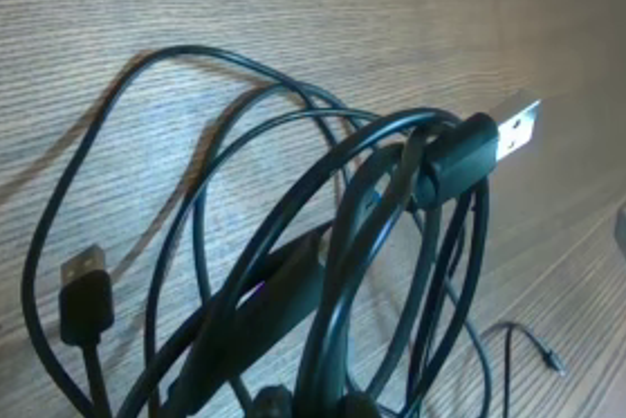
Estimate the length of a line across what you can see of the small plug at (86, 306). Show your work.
Physical span ≈ 3.0 cm
Edges: (86, 250), (86, 344)
Span in pixels = 344 - 250 = 94 px
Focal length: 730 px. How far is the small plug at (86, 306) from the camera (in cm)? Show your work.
Distance from the camera = focal length × physical span / span in pixels = 730 × 3.0 / 94 = 23.3 cm
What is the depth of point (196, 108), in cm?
27.8
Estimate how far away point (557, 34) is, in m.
0.578
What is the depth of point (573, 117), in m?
0.593
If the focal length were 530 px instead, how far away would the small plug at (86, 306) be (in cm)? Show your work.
Distance from the camera = focal length × physical span / span in pixels = 530 × 3.0 / 94 = 16.9 cm
